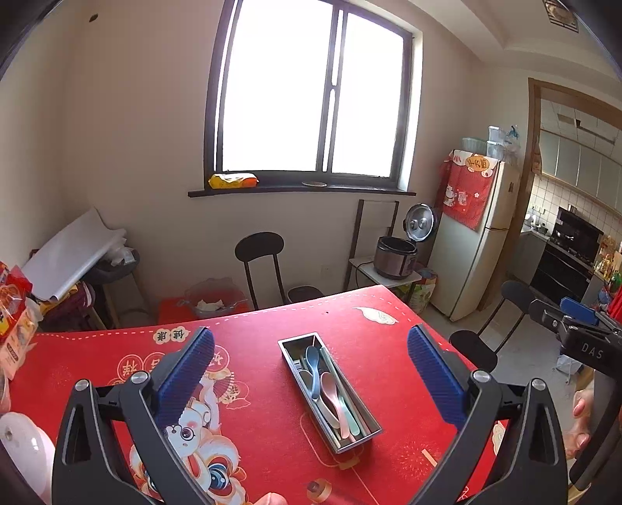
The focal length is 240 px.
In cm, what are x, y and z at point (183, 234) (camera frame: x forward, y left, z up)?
(112.1, 65.2, 12.7)

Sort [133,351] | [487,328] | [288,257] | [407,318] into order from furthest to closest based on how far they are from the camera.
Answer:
[487,328] → [288,257] → [407,318] → [133,351]

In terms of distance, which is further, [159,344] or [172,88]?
[172,88]

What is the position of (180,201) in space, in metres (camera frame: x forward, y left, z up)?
(1.047, 0.643, 0.288)

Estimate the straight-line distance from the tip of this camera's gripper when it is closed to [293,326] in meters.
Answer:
0.51

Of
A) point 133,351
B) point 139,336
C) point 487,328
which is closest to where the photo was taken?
point 133,351

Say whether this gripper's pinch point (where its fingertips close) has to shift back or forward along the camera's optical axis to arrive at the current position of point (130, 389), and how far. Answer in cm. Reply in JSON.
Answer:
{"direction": "back", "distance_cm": 7.4}

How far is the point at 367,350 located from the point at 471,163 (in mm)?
1632

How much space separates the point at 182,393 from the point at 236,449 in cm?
36.4

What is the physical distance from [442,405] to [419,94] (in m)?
1.94

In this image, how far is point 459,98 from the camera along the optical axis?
1424 mm

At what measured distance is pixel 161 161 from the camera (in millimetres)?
926

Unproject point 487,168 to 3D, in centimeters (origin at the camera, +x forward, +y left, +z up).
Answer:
(125.0, -125.6, 63.9)

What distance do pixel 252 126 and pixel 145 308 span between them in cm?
118.8

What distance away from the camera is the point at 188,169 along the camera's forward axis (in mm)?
1007

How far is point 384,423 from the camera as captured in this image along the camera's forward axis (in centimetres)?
37.1

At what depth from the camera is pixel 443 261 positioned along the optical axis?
176.4cm

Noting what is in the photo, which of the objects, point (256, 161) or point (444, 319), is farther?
point (444, 319)

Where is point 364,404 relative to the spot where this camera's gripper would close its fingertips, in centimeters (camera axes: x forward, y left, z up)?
(24.7, -10.3, -23.6)

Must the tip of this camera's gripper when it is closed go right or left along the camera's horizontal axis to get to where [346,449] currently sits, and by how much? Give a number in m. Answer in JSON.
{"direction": "right", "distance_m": 0.061}

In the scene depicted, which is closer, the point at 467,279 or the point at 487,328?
the point at 467,279

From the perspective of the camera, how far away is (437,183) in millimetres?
1750

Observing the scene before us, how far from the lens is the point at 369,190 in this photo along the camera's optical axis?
1.50m

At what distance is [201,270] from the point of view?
124.1cm

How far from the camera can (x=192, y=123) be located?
36.13 inches

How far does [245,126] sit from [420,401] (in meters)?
1.39

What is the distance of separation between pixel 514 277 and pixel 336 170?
2670 mm
